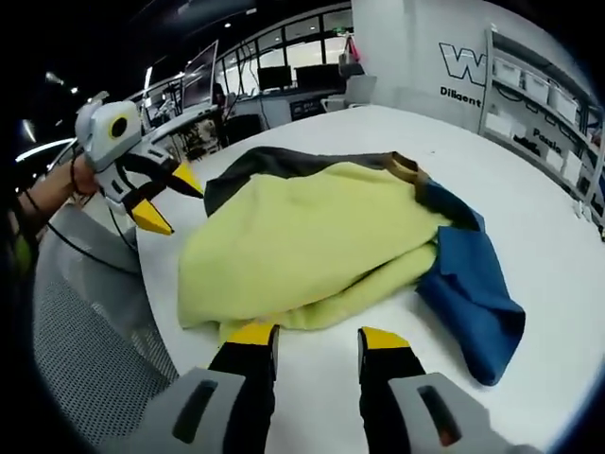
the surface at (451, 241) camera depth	15.9 centimeters.
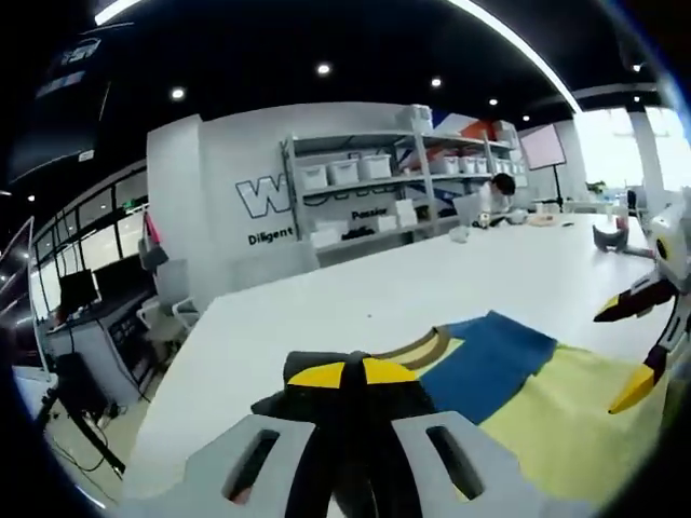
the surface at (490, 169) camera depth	307.6 centimeters.
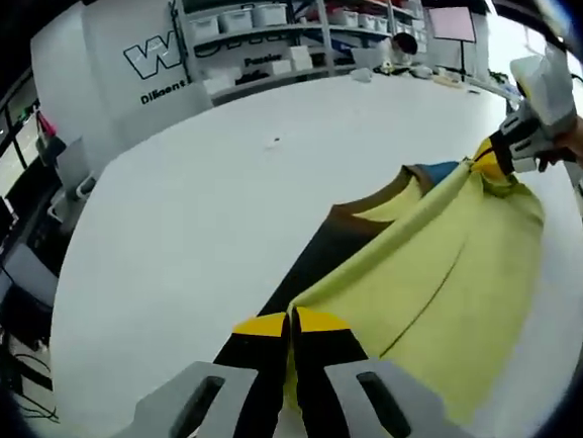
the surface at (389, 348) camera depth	10.2 centimeters.
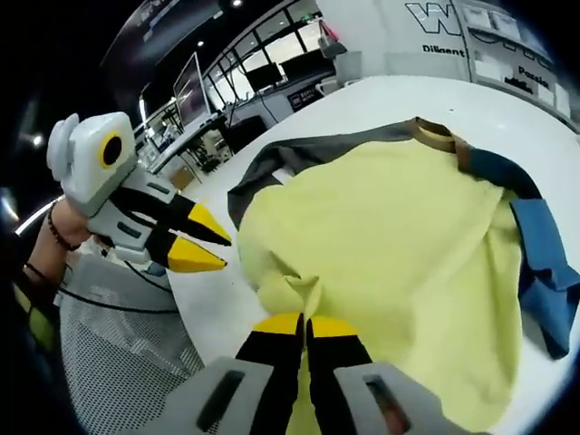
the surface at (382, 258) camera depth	14.2 centimeters.
